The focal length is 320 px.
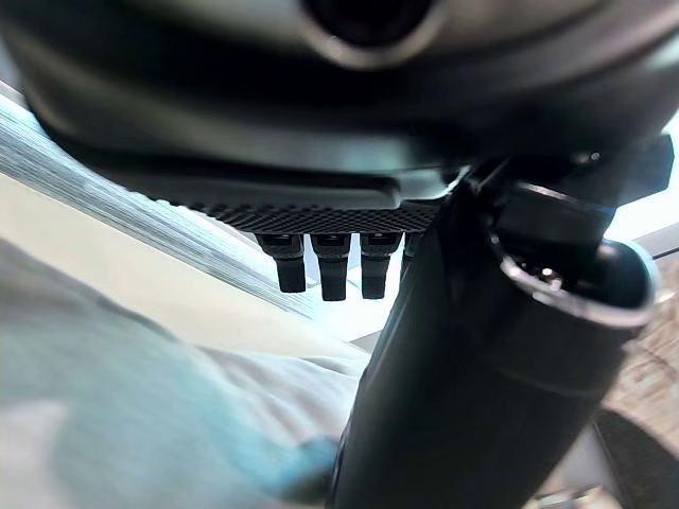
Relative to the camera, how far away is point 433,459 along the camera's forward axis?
76 mm

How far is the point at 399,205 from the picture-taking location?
7.4 cm

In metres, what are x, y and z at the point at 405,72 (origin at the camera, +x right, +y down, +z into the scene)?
(0.007, -0.028, 0.046)

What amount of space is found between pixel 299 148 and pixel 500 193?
0.04 meters

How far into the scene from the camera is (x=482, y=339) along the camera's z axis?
0.06 metres

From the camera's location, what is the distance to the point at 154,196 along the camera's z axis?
6.8cm

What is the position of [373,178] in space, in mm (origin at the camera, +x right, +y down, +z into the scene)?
(4, -18, 65)

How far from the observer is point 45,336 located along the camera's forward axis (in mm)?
144

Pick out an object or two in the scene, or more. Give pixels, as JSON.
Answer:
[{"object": "grey cushion", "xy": [118, 415]}]

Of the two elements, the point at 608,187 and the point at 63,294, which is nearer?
the point at 608,187

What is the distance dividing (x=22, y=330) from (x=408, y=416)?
17.3cm

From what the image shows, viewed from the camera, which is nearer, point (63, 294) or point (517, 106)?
point (517, 106)

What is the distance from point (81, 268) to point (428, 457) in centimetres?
21.4

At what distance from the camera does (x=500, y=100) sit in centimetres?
4.9

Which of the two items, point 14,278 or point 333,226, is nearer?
point 333,226

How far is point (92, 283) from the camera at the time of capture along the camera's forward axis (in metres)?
0.18

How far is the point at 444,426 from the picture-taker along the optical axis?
72 millimetres
